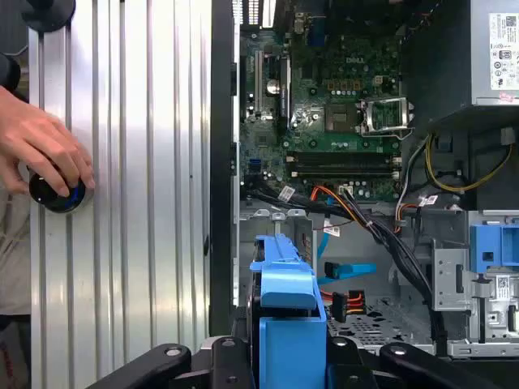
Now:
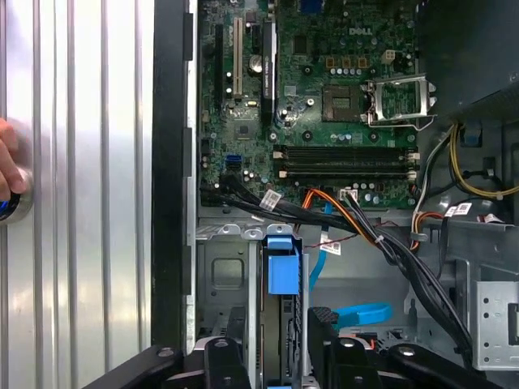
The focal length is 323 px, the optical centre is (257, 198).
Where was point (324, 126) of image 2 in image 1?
[326, 136]
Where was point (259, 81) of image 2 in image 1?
[274, 100]
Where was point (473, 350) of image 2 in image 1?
[432, 298]
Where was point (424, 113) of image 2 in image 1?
[405, 126]
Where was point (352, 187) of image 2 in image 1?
[348, 184]
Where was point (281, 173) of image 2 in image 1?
[293, 173]
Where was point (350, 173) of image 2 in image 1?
[347, 173]
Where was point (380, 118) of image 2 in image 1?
[371, 130]
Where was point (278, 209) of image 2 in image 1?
[292, 201]
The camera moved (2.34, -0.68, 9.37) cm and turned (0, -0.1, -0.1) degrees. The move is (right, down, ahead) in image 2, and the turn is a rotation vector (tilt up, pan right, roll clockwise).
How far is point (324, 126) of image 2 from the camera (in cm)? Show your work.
In image 1: (326, 136)
Lens distortion: small
Corrected for the turn = (326, 136) rotated by (0, 0.1, 0.1) degrees = (327, 136)
Shift in y = 136 - 126 = 10 px
Pixels from centre = 136 - 198 = -62 px
Depth = (focal length · move down - pixels from centre · move ahead) / shift = (323 · (-0.68) - (-62) · 9.37) / 10 = (-219.64 - (-580.94)) / 10 = 361.3 / 10 = 36.1 cm
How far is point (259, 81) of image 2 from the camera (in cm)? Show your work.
In image 1: (274, 100)
Lens distortion: small
Corrected for the turn = (274, 100) rotated by (0, 0.1, 0.1) degrees = (275, 100)
Shift in y = 100 - 81 = 19 px
Pixels from centre = 100 - 198 = -98 px
Depth = (focal length · move down - pixels from centre · move ahead) / shift = (323 · (-0.68) - (-98) · 9.37) / 19 = (-219.64 - (-918.26)) / 19 = 698.62 / 19 = 36.8 cm
